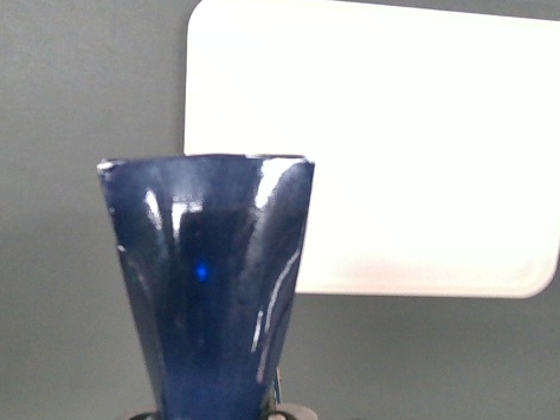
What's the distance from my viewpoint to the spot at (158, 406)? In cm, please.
about 10.0 centimeters
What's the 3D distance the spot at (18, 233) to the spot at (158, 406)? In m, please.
about 0.282 meters
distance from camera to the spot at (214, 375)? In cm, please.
about 10.0 centimeters
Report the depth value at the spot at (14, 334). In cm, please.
about 33.9 centimeters
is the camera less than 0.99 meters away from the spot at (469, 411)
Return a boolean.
true
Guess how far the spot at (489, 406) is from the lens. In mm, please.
about 435 millimeters
